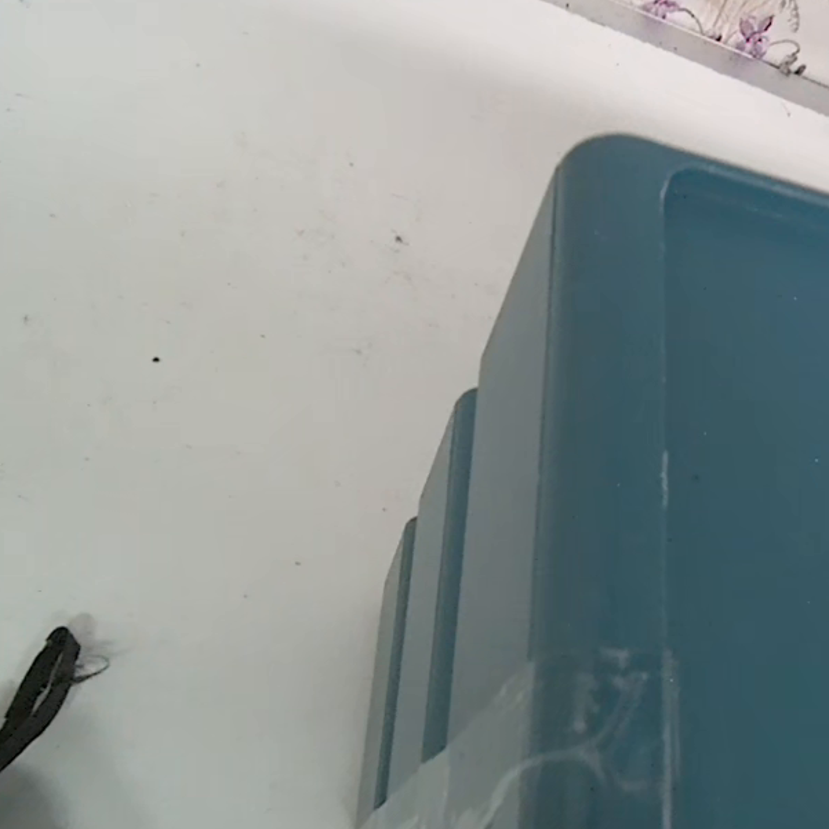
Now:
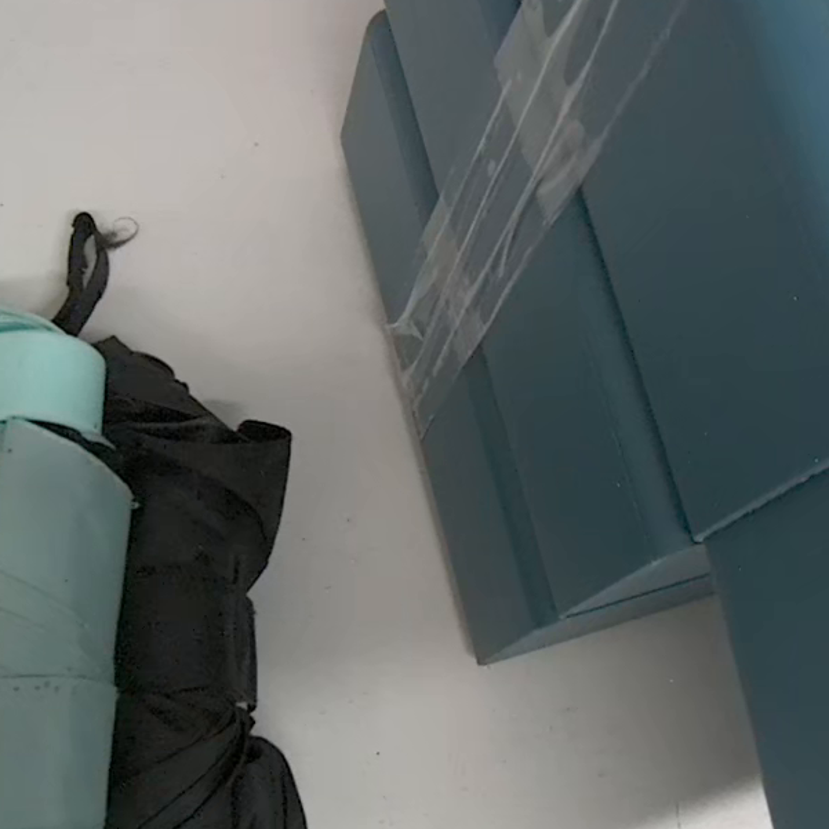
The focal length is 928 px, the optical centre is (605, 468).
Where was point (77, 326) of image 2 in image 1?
out of view
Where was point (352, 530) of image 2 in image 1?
out of view
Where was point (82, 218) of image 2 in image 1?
[60, 634]
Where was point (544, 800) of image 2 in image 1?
out of view
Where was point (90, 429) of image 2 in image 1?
out of view
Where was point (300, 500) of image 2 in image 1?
out of view
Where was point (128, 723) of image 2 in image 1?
out of view
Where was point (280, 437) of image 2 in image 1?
out of view
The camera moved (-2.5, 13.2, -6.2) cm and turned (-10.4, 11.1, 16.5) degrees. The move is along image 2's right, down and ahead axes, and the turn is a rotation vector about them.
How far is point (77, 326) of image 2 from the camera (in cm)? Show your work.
Same point in image 1: out of view, so can't triangulate
Estimated depth ~ 30.6 cm
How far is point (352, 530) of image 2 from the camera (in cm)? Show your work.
Same point in image 1: out of view, so can't triangulate
Estimated depth ~ 33.1 cm
